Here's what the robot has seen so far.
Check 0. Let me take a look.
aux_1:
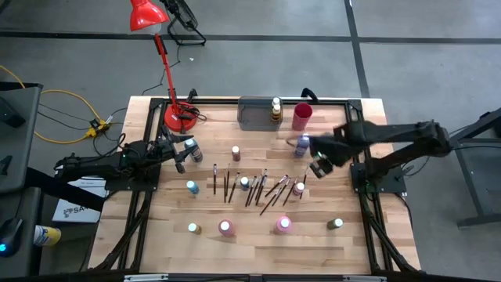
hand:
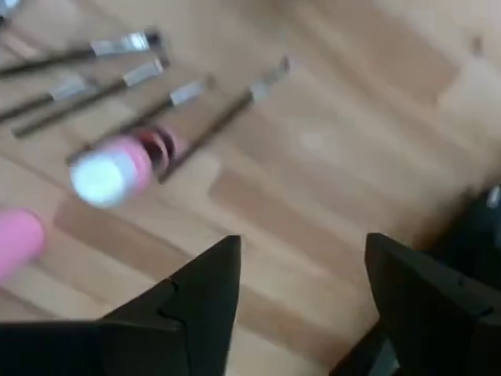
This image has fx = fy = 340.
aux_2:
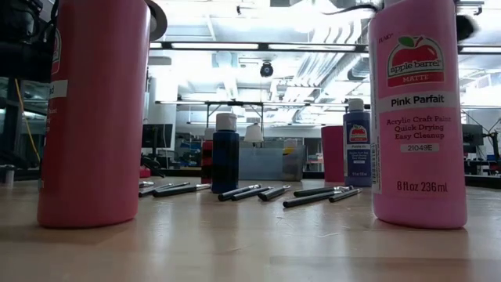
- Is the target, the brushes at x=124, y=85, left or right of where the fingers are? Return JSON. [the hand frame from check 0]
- {"answer": "left"}
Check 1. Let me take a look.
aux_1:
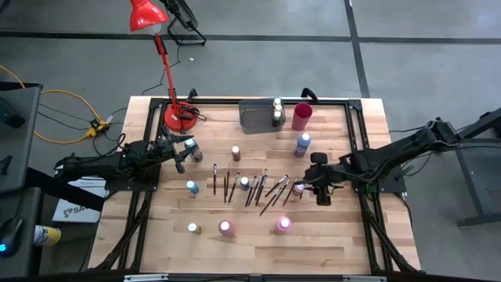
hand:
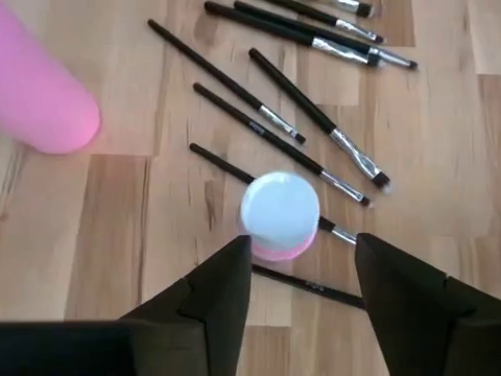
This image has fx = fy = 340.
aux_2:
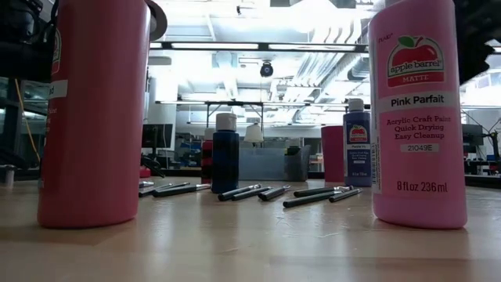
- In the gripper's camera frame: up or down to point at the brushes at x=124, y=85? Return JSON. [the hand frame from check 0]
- {"answer": "up"}
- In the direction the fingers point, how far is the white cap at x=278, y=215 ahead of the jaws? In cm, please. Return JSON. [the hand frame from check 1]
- {"answer_cm": 3.0}
